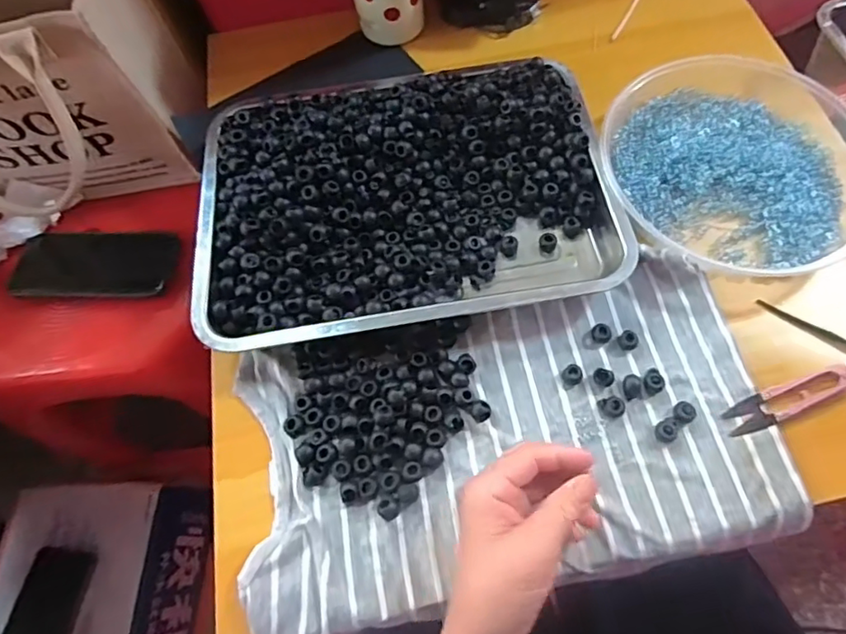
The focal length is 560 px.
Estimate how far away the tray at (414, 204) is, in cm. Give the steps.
Edges: (191, 308), (636, 235)
True size ~ 39.1 cm
Size in the image = sqrt((636 - 191)**2 + (308 - 235)**2) = 451 px
Depth = focal length * true size / size in the image = 560 * 39.1 / 451 = 48.5 cm
